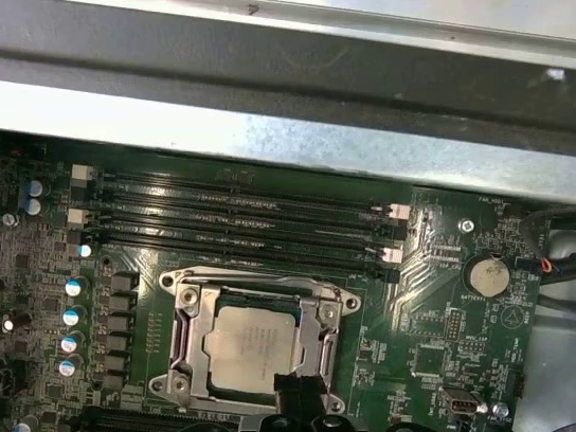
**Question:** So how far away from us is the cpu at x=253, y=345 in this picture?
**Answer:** about 20.8 centimeters

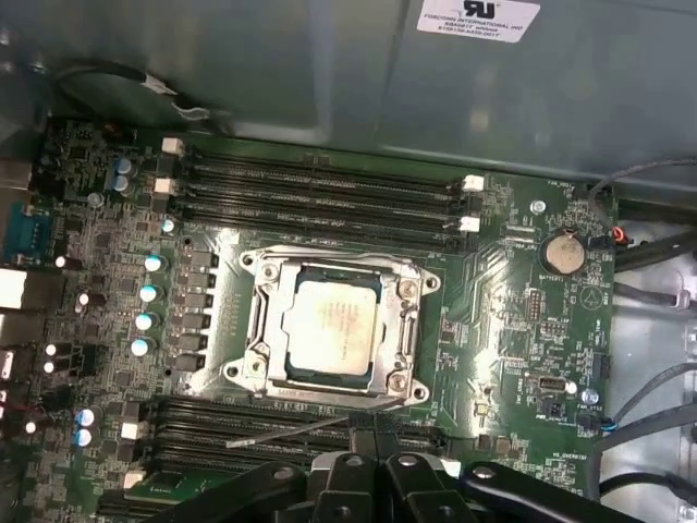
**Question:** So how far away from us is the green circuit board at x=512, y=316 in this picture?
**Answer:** about 22.4 centimeters

